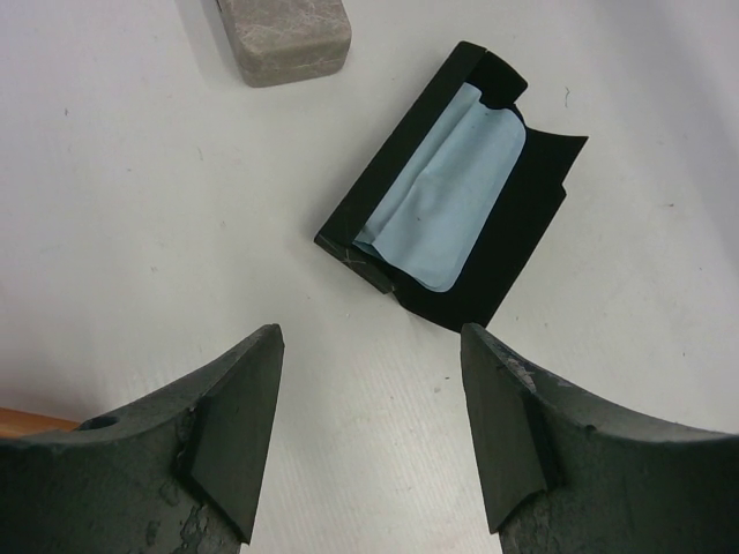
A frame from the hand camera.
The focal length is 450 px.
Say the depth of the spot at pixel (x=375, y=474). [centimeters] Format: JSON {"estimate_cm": 24.5}
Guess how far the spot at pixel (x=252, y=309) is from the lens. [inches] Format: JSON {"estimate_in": 9.7}
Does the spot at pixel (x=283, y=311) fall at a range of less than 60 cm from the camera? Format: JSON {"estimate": true}
